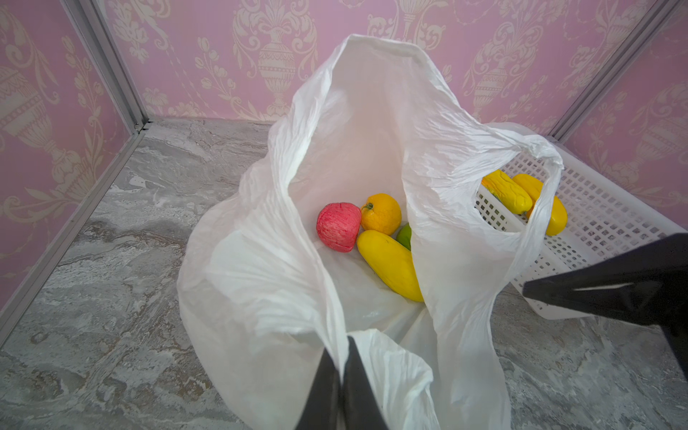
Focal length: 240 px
Which of the point at x=538, y=407 or the point at x=309, y=367 is the shorter distance from the camera?
the point at x=309, y=367

What distance is the point at x=469, y=59 from the camera at? Roughly is fine.
593 mm

Any idea how far the point at x=144, y=291 is from the point at x=66, y=49? Roughly is fine.
424 mm

